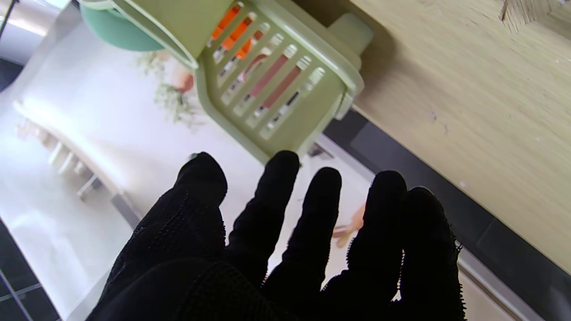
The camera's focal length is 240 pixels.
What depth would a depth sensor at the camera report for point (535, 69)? 0.17 metres
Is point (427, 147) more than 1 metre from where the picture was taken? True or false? false
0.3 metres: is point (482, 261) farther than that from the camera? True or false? true
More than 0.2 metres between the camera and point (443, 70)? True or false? true
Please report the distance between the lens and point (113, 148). 0.87 metres
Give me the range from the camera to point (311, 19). 0.27 metres
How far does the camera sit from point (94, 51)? 0.85 metres
